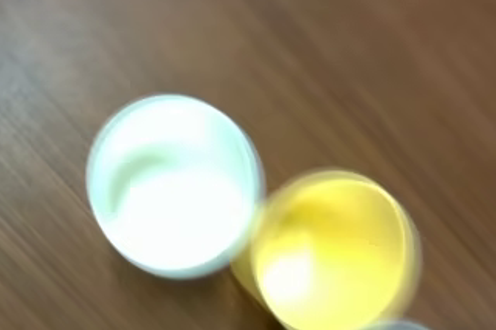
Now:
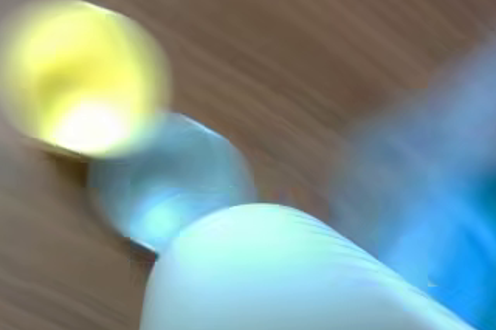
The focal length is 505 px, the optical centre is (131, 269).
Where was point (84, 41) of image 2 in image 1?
[353, 212]
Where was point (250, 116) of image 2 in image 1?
[471, 314]
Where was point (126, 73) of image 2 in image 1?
[388, 264]
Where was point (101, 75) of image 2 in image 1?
[352, 247]
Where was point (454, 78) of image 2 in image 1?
out of view
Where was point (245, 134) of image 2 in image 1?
out of view
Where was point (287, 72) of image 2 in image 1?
out of view
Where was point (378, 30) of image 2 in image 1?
out of view
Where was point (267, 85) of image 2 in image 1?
out of view
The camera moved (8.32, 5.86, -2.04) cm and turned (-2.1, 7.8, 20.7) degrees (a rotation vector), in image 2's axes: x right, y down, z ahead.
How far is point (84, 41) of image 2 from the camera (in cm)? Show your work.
Same point in image 1: (353, 212)
Lens distortion: small
Without the rotation = (353, 212) rotated by (2.1, -7.8, -20.7) degrees = (242, 136)
Parallax in x = 242 - 84 = 158 px
Pixels from centre = 242 - 131 = 111 px
Depth = (focal length * move right - pixels from centre * move ahead) / parallax = (505 * 8.32 - 111 * (-2.04)) / 158 = (4201.6 - (-226.44)) / 158 = 4428.04 / 158 = 28.0 cm
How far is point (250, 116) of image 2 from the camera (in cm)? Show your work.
Same point in image 1: (471, 314)
Lens distortion: small
Without the rotation = (471, 314) rotated by (2.1, -7.8, -20.7) degrees = (372, 191)
Parallax in x = 372 - 250 = 122 px
Pixels from centre = 372 - 131 = 241 px
Depth = (focal length * move right - pixels from centre * move ahead) / parallax = (505 * 8.32 - 241 * (-2.04)) / 122 = (4201.6 - (-491.64)) / 122 = 4693.24 / 122 = 38.5 cm
